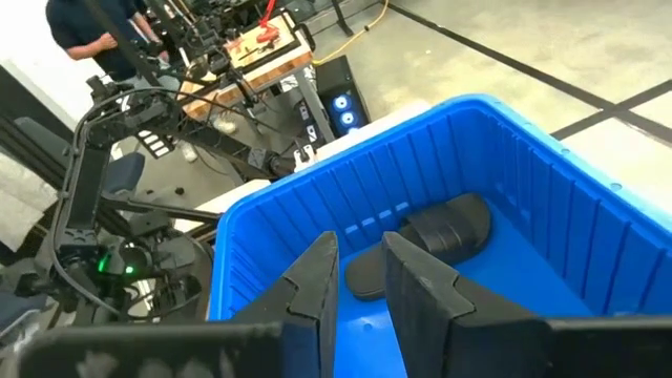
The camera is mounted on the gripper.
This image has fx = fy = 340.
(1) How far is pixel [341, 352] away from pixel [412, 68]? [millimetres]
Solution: 2895mm.
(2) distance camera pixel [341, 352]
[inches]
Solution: 19.7in.
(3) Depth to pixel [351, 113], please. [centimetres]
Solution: 215.5cm.
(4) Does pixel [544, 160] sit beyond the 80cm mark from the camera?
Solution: Nope.
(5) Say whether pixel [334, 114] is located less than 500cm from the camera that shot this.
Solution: Yep.
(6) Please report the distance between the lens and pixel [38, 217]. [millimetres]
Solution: 3101mm.
